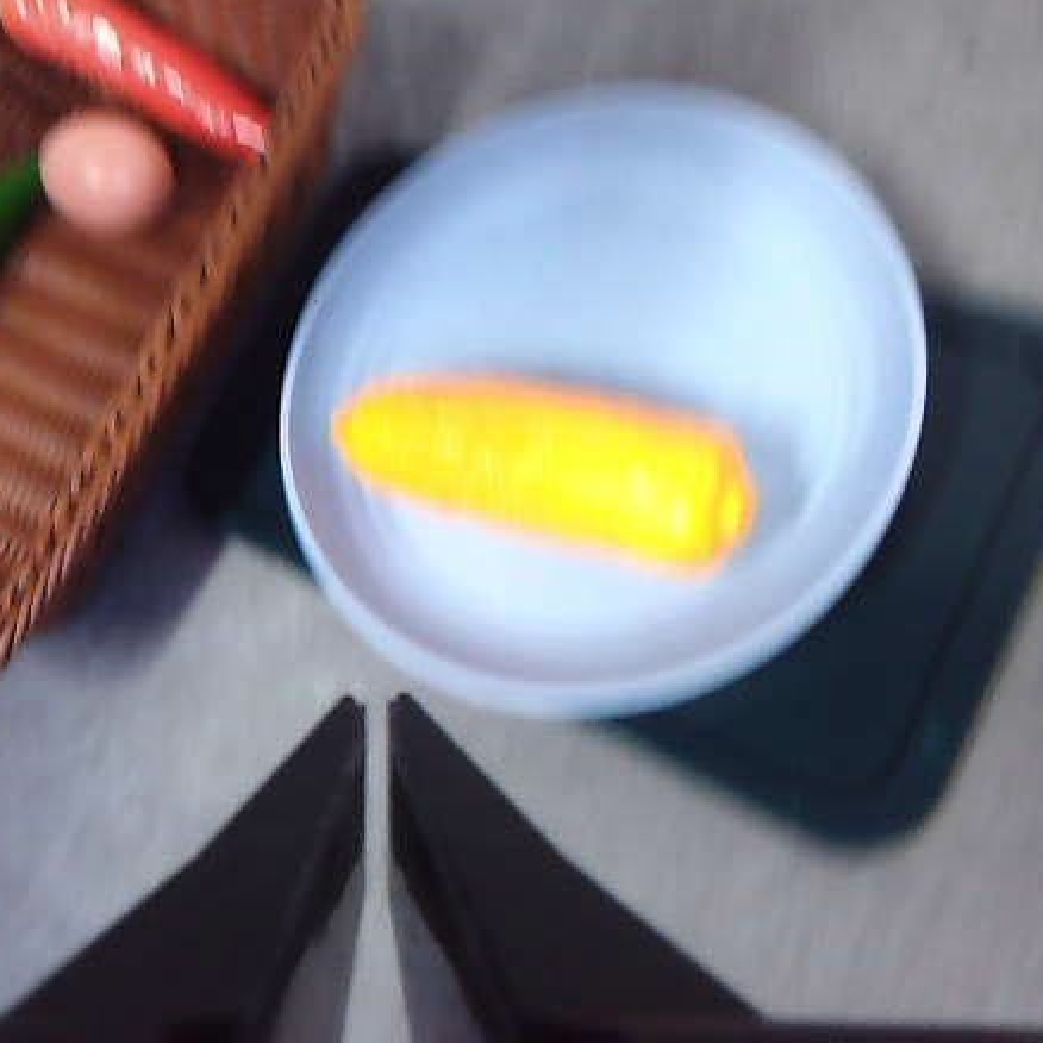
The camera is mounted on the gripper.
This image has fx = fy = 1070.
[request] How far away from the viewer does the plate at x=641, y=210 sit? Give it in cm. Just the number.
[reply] 36.9
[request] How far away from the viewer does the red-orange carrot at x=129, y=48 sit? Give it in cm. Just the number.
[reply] 42.7
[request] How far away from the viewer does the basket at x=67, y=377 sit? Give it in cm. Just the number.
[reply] 43.6
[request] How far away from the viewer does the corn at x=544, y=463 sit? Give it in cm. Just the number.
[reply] 31.3
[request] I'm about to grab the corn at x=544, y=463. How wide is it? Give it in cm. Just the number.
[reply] 4.6
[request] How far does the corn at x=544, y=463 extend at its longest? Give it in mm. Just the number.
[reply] 131
